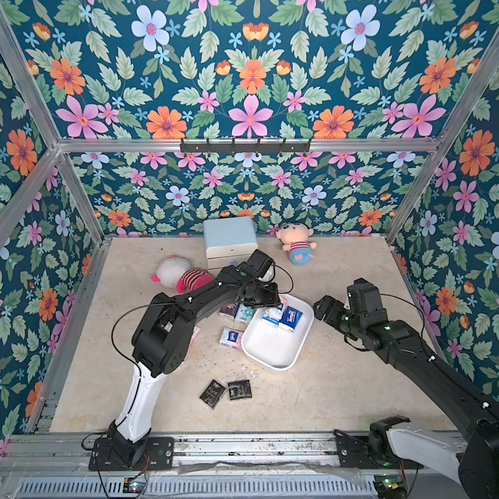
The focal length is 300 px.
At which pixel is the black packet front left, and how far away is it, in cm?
(214, 390), 83.0 cm
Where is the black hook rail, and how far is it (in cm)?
(208, 148), 93.9 cm
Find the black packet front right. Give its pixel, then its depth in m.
(238, 389), 0.833 m
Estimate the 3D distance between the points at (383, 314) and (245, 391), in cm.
41.1
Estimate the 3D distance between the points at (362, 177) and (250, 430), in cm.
88.6
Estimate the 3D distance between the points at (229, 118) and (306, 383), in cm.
79.9
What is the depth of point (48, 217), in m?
0.96
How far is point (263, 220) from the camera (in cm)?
120.9
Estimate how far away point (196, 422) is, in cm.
80.7
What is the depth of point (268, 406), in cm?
82.6
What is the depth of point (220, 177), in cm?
106.3
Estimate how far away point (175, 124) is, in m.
0.91
